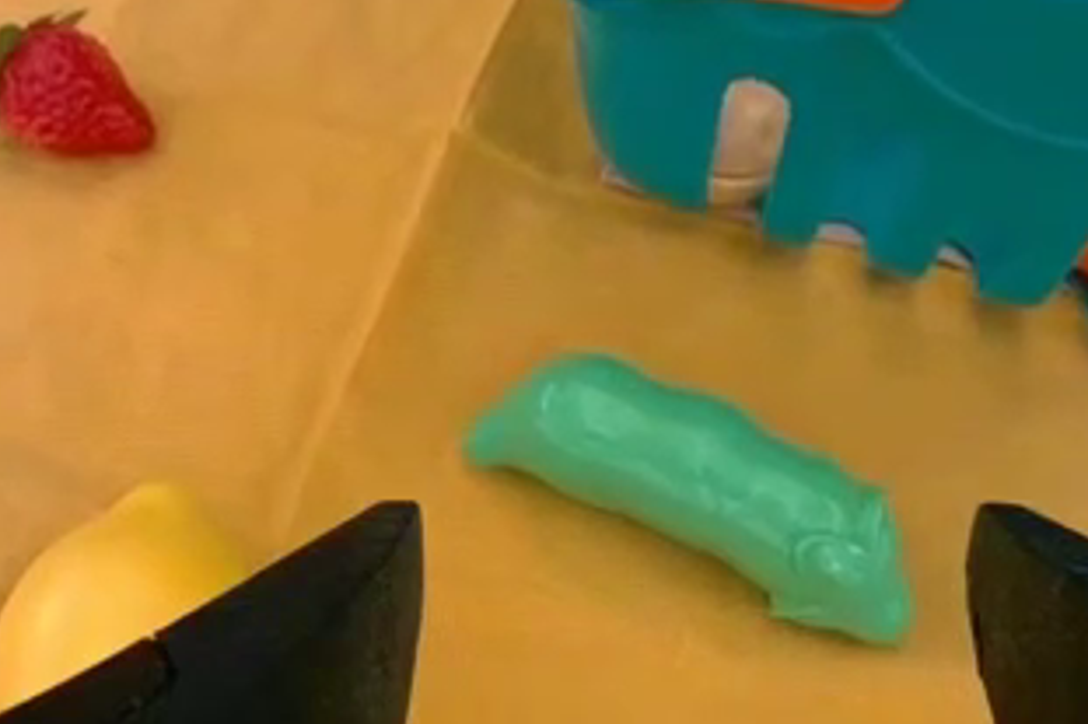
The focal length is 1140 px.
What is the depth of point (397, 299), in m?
0.257
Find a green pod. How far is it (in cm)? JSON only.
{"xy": [697, 487], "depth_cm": 21.1}
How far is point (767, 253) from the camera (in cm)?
26.6
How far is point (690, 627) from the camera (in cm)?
21.8
